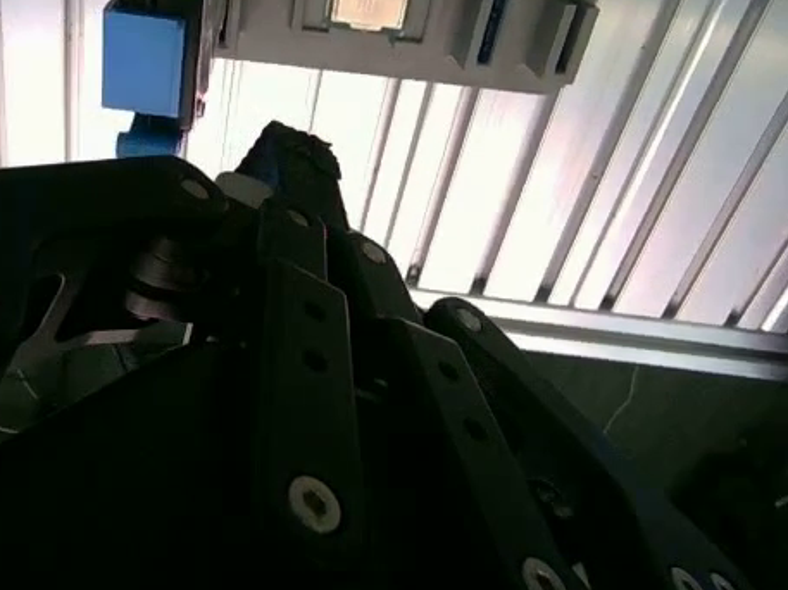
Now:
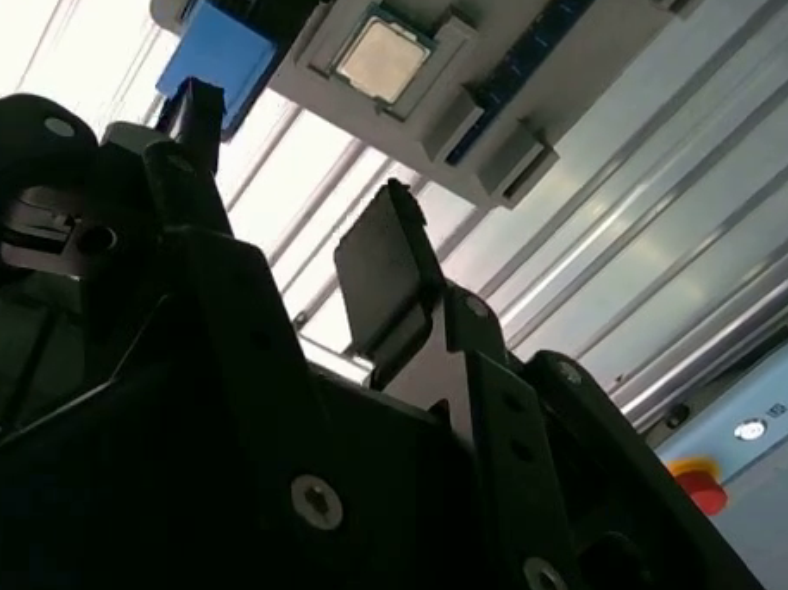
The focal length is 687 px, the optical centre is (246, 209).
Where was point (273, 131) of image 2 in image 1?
[309, 104]
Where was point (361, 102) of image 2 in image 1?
[371, 41]
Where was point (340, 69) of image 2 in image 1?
[335, 18]
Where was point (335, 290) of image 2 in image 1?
[435, 232]
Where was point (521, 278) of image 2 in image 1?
[626, 148]
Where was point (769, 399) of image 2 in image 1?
out of view
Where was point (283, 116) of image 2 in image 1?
[310, 85]
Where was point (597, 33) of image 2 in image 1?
out of view
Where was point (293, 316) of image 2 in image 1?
[405, 272]
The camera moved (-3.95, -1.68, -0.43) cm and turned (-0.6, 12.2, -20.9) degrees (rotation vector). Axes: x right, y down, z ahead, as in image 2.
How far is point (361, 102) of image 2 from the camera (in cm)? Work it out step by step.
Same point in image 1: (371, 41)
Lens distortion: small
Corrected for the turn = (371, 41) rotated by (0.6, -12.2, 20.9) degrees = (278, 66)
Shift in x = 278 - 361 = -83 px
Pixels from centre = 278 - 246 = 32 px
Depth = (focal length × move right - pixels from centre × move ahead) / shift = (687 × (-3.95) - 32 × (-0.43)) / (-83) = (-2713.65 - (-13.76)) / (-83) = -2699.89 / (-83) = 32.5 cm
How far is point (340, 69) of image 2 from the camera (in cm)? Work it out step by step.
Same point in image 1: (335, 18)
Lens distortion: small
Corrected for the turn = (335, 18) rotated by (0.6, -12.2, 20.9) degrees = (254, 31)
Shift in x = 254 - 340 = -86 px
Pixels from centre = 254 - 246 = 8 px
Depth = (focal length × move right - pixels from centre × move ahead) / shift = (687 × (-3.95) - 8 × (-0.43)) / (-86) = (-2713.65 - (-3.44)) / (-86) = -2710.21 / (-86) = 31.5 cm
